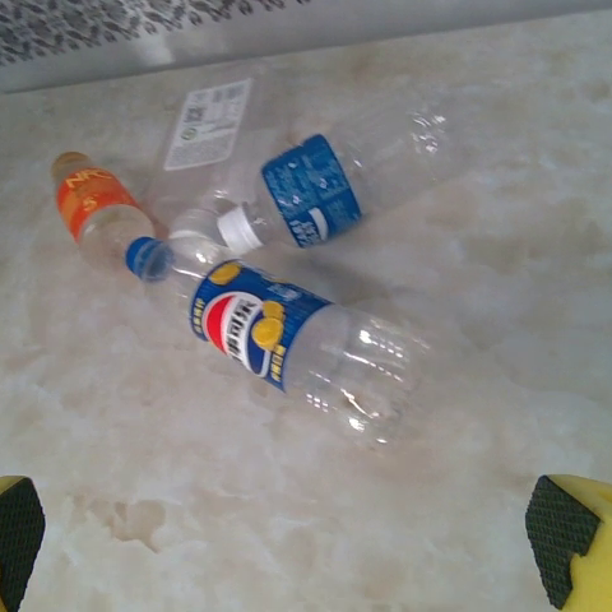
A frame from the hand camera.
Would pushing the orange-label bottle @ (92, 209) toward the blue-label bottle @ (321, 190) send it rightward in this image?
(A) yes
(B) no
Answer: A
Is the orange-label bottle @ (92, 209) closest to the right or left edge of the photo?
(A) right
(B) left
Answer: B
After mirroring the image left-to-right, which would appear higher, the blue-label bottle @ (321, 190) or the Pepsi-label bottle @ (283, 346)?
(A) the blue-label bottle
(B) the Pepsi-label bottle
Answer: A
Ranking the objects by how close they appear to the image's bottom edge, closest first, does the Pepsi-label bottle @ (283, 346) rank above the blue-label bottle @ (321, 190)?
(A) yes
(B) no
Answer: A
